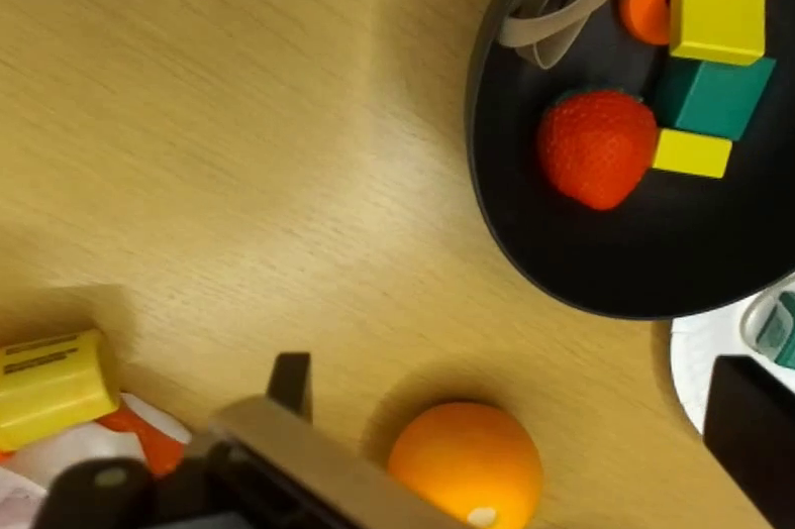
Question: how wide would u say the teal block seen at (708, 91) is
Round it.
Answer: 1 inch.

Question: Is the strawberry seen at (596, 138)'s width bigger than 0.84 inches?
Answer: Yes.

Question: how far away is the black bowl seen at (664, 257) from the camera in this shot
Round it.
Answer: 13 inches.

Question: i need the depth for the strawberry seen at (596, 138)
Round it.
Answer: 11 inches.

